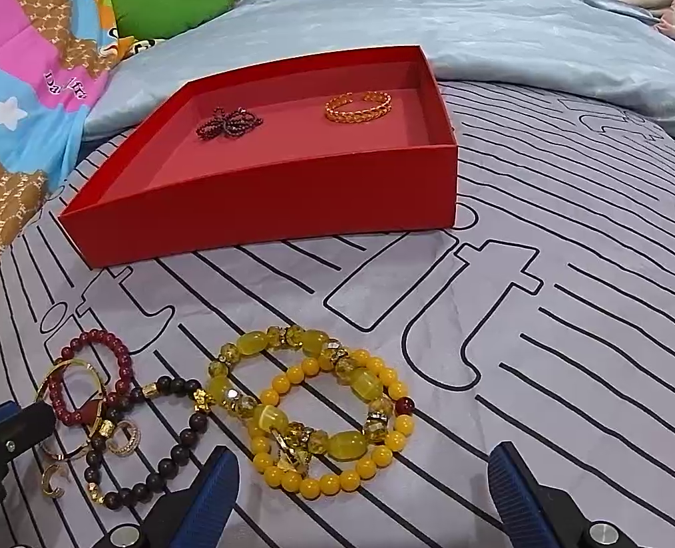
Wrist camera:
the spot at x=618, y=396 range from camera: 13.4 centimetres
nearer the camera, the spot at x=647, y=112 or the spot at x=445, y=348: the spot at x=445, y=348
z offset the spot at x=580, y=182 from the spot at x=117, y=427: 7.3 centimetres
lens-to-spot at x=161, y=20 distance: 81.4 centimetres
the spot at x=307, y=303 depth (from camera): 19.5 centimetres
true distance the spot at x=580, y=182 to the spot at x=647, y=112: 23.5 centimetres
